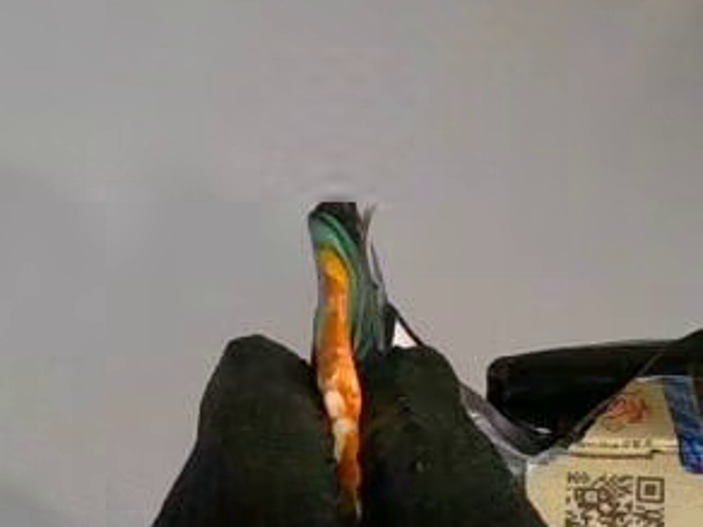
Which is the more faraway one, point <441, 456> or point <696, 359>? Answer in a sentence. The farther one is point <696, 359>.
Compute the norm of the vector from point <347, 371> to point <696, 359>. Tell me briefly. 0.055 m or so.
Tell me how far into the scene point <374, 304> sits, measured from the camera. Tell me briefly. Depth: 0.092 m.
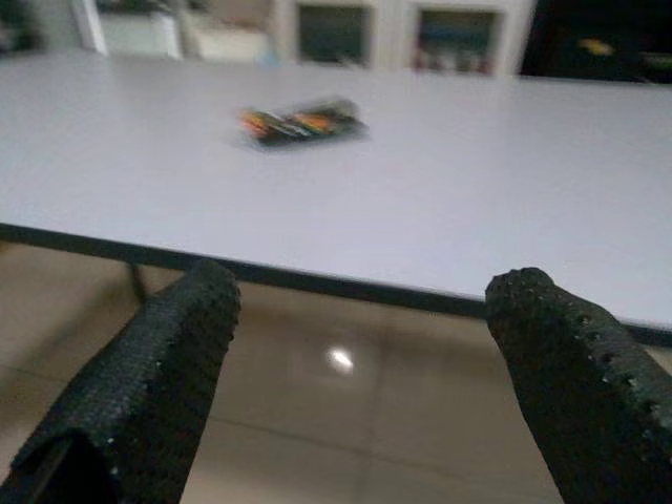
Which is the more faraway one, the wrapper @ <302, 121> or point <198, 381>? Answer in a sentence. The farther one is the wrapper @ <302, 121>.
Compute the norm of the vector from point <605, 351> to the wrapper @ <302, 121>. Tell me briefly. 0.359 m or so.
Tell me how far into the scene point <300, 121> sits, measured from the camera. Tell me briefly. Depth: 0.391 m.
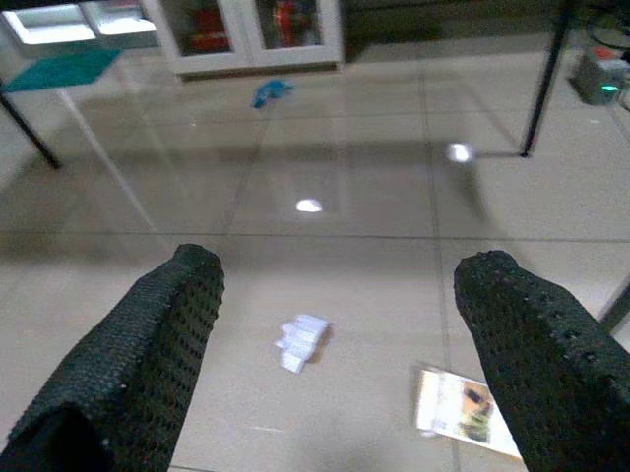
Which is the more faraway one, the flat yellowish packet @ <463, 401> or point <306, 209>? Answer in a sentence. The farther one is point <306, 209>.
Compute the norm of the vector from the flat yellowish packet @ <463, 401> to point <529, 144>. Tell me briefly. 0.723 m or so.
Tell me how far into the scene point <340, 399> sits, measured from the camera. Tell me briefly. Depth: 0.718 m.
